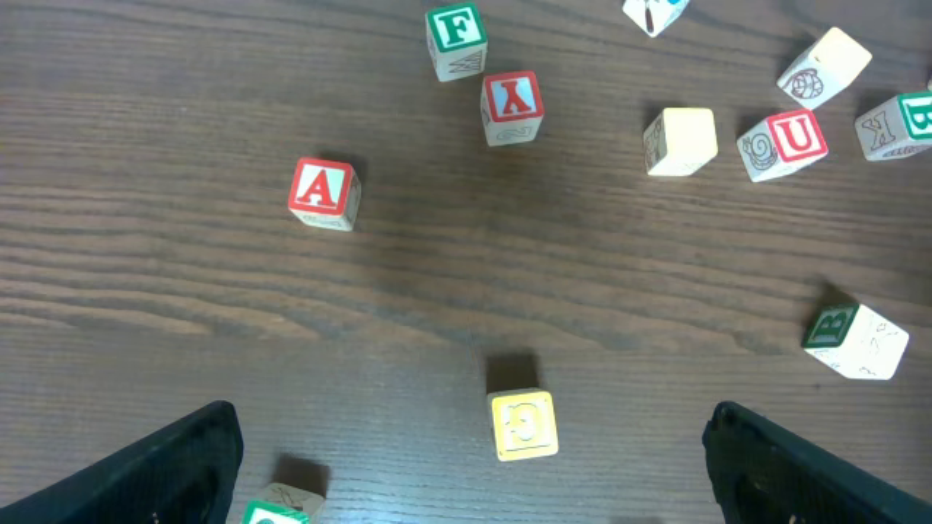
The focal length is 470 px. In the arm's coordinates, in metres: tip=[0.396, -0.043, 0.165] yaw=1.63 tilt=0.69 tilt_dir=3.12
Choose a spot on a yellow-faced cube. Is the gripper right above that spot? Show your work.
Yellow-faced cube: pixel (522, 406)
Where the gripper would land: (445, 394)
Error right in the image ≈ 0.037 m
Error up in the image ≈ -0.004 m
Image right, in the arm's axes = (cos(yaw), sin(yaw)) = (cos(1.63), sin(1.63)) = (-0.059, 0.998)
Image up, in the arm's axes = (-sin(yaw), cos(yaw)) = (-0.998, -0.059)
Move = error right × image right + error up × image up = 0.037 × (-0.059, 0.998) + (-0.004) × (-0.998, -0.059) = (0.002, 0.037) m
Goal = tip + move = (0.396, -0.043) + (0.002, 0.037) = (0.398, -0.006) m
Distance to move = √(0.002² + 0.037²) = 0.037 m
Lined up (within 0.02 m)? 0.037 ≥ 0.02, so no
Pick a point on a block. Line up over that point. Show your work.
Block: pixel (826, 67)
Where the gripper would land: (445, 394)
Error right in the image ≈ 0.225 m
Error up in the image ≈ 0.191 m
Image right, in the arm's axes = (cos(yaw), sin(yaw)) = (cos(1.63), sin(1.63)) = (-0.059, 0.998)
Image up, in the arm's axes = (-sin(yaw), cos(yaw)) = (-0.998, -0.059)
Move = error right × image right + error up × image up = 0.225 × (-0.059, 0.998) + 0.191 × (-0.998, -0.059) = (-0.204, 0.213) m
Goal = tip + move = (0.396, -0.043) + (-0.204, 0.213) = (0.192, 0.170) m
Distance to move = √((-0.204)² + 0.213²) = 0.295 m
Lined up before moving (within 0.02 m)? 0.295 ≥ 0.02, so no
